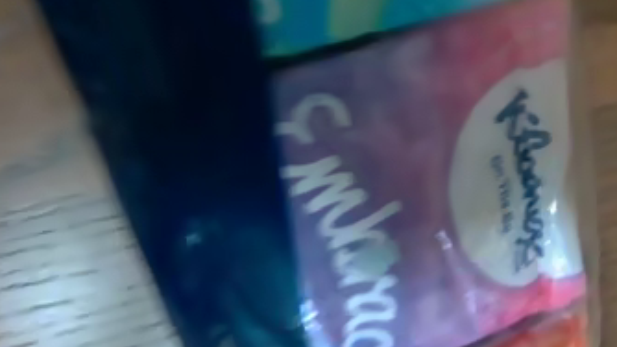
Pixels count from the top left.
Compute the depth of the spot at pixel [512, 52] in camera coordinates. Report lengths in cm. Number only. 8.1
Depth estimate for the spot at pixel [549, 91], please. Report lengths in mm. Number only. 84
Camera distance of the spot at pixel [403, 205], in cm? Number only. 8.4
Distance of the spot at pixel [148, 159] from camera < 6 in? Yes
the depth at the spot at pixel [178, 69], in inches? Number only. 3.0
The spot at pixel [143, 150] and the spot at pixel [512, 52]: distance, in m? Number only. 0.052
